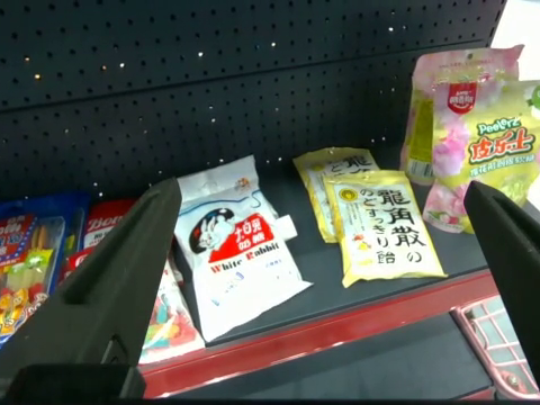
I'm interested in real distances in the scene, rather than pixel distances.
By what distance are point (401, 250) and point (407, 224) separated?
0.156ft

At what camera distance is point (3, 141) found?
0.52 meters

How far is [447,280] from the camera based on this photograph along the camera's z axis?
46.3 centimetres

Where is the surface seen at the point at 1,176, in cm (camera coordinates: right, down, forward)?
(-37.3, -3.7, 54.4)

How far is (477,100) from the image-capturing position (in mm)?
432

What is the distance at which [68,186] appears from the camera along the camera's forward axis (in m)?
0.58

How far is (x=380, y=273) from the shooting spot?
0.46m

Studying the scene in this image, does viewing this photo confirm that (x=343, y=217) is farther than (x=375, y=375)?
No

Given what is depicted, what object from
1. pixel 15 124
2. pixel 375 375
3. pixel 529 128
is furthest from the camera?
pixel 375 375

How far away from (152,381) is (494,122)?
0.50 metres

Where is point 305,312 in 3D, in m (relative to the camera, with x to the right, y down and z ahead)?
(0.044, 0.133, 0.442)

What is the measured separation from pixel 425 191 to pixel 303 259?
0.781ft

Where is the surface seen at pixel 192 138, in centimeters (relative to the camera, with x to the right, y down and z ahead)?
(-11.6, -9.7, 57.7)

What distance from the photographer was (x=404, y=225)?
1.638 feet

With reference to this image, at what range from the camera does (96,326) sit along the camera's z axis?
0.245 feet

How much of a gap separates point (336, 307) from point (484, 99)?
311mm

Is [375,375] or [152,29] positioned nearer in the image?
[152,29]

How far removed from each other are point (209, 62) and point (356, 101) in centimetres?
24.2

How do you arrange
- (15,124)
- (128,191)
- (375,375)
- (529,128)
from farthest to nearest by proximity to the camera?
(375,375) > (128,191) > (15,124) > (529,128)

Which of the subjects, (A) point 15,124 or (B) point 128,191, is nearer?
(A) point 15,124

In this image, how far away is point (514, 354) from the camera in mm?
775

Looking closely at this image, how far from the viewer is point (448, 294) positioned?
47.0 centimetres

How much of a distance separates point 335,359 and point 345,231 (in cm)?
43.0
